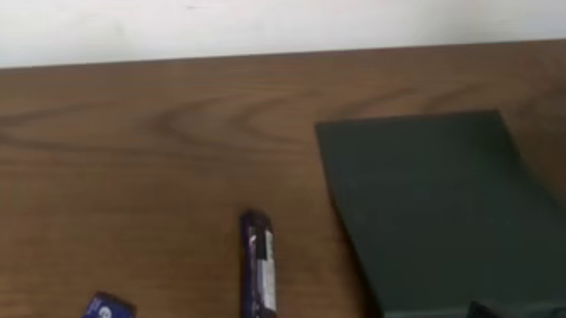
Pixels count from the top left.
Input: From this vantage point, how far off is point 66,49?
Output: About 64.2cm from the camera.
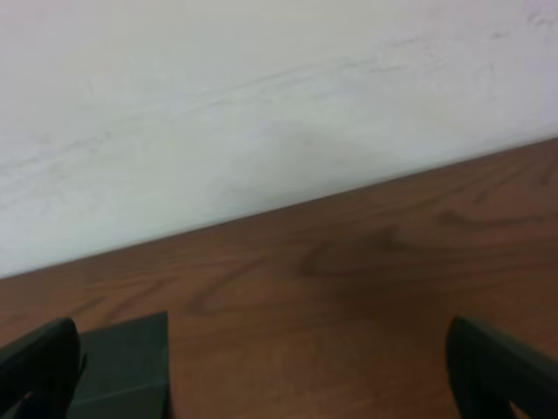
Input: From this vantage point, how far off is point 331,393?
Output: About 34.3cm from the camera.
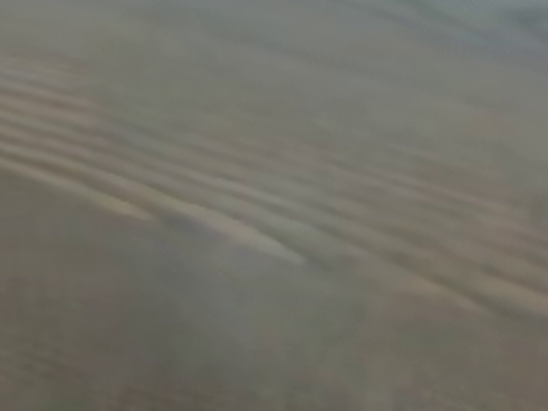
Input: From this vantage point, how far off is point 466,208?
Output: About 37.1cm from the camera.
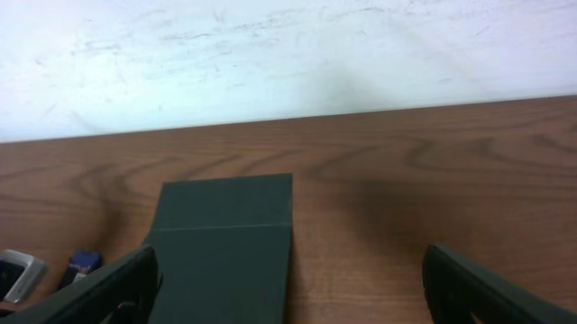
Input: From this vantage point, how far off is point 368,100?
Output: About 47.5cm from the camera.
